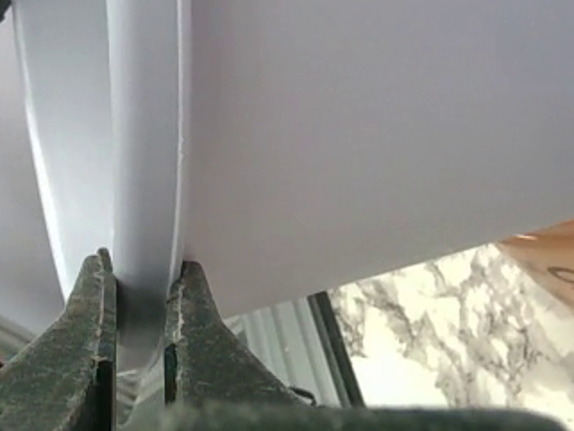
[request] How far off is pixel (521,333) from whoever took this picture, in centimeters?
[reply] approx. 62.1 centimeters
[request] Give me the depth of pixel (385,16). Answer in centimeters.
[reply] approx. 13.0 centimeters
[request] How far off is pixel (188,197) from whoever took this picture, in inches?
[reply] approx. 4.8 inches
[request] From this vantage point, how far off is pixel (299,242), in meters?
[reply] approx. 0.153 meters
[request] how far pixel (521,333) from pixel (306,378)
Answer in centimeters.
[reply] approx. 22.5 centimeters
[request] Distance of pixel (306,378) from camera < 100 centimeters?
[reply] yes
